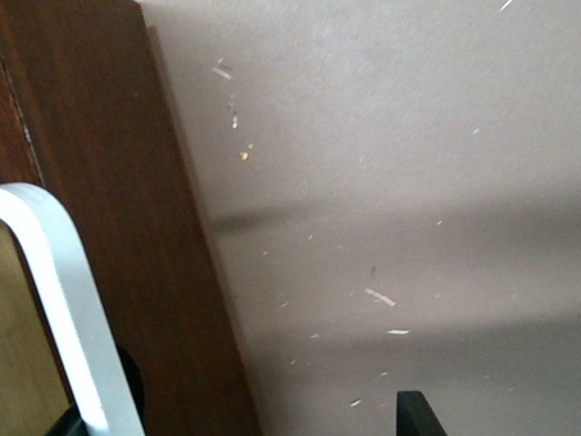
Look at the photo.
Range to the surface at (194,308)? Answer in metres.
0.250
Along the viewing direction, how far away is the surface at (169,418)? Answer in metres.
0.211
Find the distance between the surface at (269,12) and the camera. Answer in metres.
0.245
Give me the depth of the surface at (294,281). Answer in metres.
0.269
